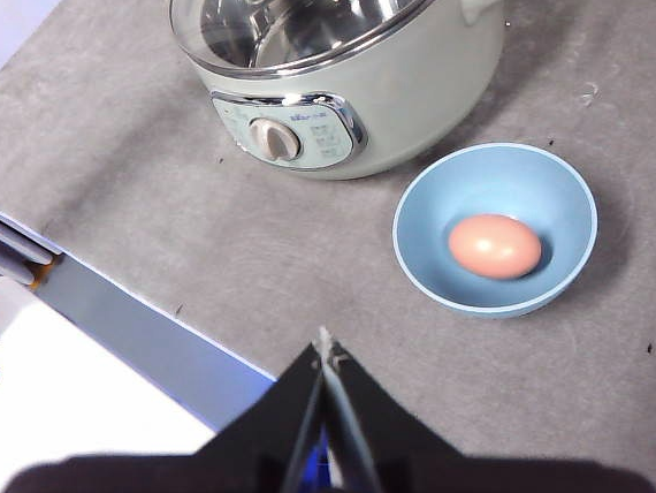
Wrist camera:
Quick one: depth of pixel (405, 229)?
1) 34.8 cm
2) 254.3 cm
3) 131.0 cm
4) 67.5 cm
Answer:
1) 34.8 cm
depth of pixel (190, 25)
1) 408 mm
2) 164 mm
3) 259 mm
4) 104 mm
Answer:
1) 408 mm
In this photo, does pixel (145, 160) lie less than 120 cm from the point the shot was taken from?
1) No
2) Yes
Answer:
2) Yes
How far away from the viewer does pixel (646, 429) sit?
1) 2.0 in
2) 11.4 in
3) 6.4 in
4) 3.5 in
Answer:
2) 11.4 in
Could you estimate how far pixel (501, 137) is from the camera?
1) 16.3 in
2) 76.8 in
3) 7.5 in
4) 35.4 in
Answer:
1) 16.3 in
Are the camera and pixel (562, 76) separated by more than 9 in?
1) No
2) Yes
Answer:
2) Yes
